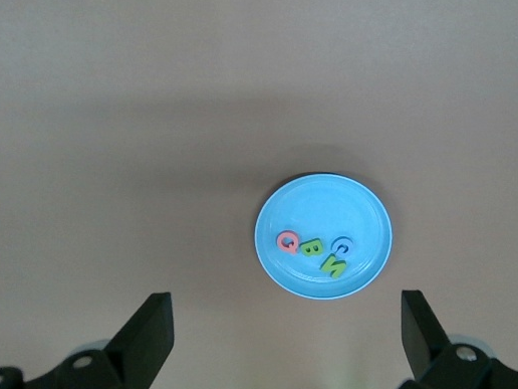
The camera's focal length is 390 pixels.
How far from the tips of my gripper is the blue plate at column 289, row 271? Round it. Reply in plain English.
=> From the end effector fingertips to the blue plate at column 289, row 271 it is 44 cm.
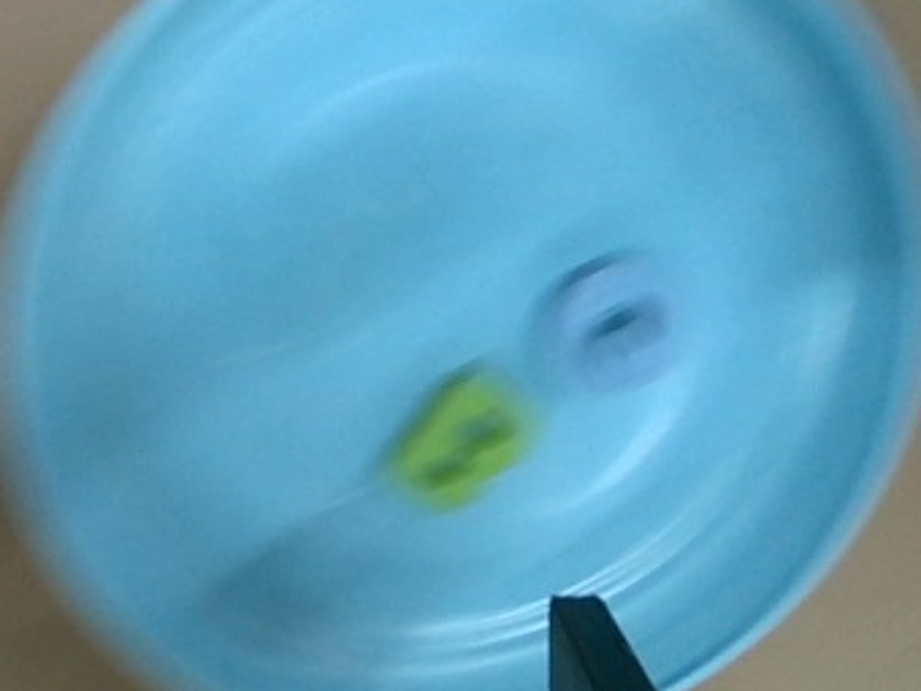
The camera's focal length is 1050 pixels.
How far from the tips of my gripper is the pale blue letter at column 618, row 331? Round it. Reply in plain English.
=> From the end effector fingertips to the pale blue letter at column 618, row 331 it is 12 cm.
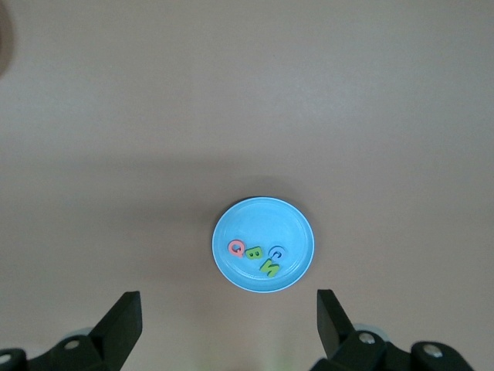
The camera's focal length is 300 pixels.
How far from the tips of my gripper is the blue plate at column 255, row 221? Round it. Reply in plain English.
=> From the end effector fingertips to the blue plate at column 255, row 221 it is 43 cm.
